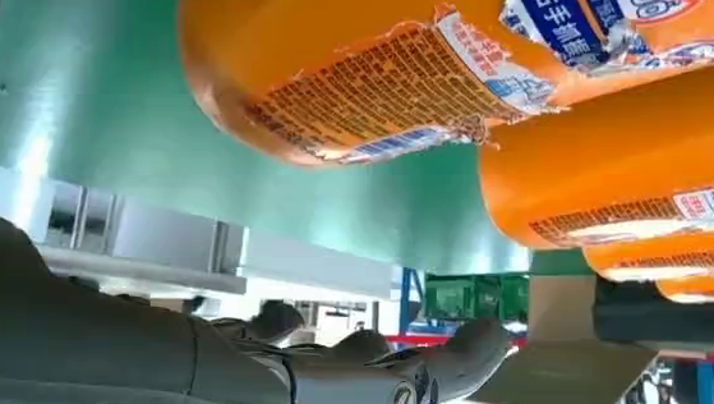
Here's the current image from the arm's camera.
Would you say the surface at column 437, row 120 or the surface at column 406, row 51 is farther from the camera?
1: the surface at column 406, row 51
2: the surface at column 437, row 120
2
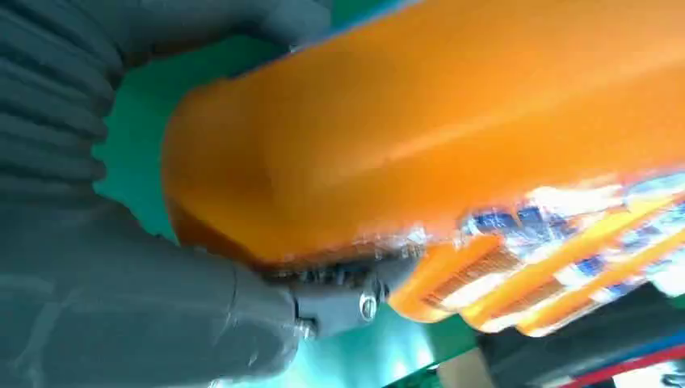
Would you say the surface at column 492, row 276 or the surface at column 614, row 334 is farther from the camera?
1: the surface at column 614, row 334
2: the surface at column 492, row 276
1
